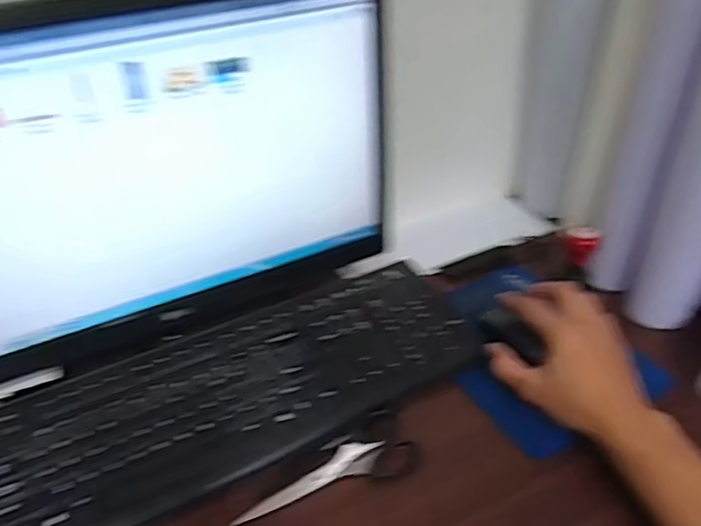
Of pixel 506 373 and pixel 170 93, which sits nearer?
pixel 170 93

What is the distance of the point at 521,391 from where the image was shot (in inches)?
21.52

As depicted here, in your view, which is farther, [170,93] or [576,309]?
[576,309]

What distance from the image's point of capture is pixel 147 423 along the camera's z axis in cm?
51.6

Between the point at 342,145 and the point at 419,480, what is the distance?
293 millimetres

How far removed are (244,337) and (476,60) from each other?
0.492 m

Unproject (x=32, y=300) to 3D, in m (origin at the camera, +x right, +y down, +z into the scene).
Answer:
(-0.256, 0.030, 0.489)

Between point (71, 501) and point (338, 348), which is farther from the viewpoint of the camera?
point (338, 348)

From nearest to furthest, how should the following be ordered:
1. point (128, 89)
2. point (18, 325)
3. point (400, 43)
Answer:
1. point (128, 89)
2. point (18, 325)
3. point (400, 43)

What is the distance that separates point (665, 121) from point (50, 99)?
0.520 meters

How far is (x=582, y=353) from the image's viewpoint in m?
0.532

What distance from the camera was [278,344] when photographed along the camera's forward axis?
23.05 inches

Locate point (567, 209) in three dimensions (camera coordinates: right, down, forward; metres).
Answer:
(0.274, -0.067, 0.785)

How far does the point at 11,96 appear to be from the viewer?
40.2 cm

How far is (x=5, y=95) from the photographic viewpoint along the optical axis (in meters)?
0.400

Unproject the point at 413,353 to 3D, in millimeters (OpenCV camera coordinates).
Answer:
(61, 87, 593)

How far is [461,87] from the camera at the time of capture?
2.790 ft

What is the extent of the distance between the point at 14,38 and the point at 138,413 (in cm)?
30.6

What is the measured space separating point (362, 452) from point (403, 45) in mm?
590

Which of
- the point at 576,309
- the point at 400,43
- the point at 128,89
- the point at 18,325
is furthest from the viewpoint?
the point at 400,43

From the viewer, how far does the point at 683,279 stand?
2.090 ft

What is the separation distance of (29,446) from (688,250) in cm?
63.0

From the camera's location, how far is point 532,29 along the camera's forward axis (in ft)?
2.355
